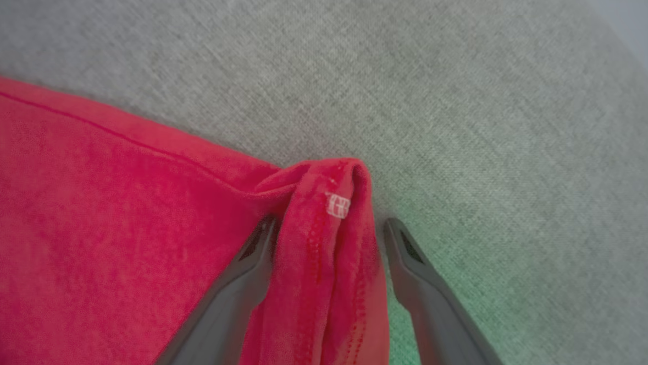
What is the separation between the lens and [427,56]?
116 millimetres

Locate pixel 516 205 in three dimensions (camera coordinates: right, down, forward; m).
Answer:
(0.083, 0.010, 0.114)

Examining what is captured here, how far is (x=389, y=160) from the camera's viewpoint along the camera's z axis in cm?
11.3

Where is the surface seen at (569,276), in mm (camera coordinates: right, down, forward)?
(107, 41, 114)

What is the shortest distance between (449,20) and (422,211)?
86 millimetres

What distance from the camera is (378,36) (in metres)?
0.115

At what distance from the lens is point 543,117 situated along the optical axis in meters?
0.117

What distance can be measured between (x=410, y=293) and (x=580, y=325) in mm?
98

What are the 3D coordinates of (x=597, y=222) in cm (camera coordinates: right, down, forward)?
(12.2, 1.8, 11.5)

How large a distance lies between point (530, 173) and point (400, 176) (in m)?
0.058

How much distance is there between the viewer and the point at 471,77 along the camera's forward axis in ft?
0.381

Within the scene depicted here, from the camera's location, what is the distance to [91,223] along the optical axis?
105 mm

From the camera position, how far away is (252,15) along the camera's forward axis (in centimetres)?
11.4

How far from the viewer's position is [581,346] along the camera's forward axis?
0.369ft

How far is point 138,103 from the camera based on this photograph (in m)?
0.112

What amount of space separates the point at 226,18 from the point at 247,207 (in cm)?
8.1

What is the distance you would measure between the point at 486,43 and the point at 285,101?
0.093m

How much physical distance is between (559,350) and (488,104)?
0.111 m
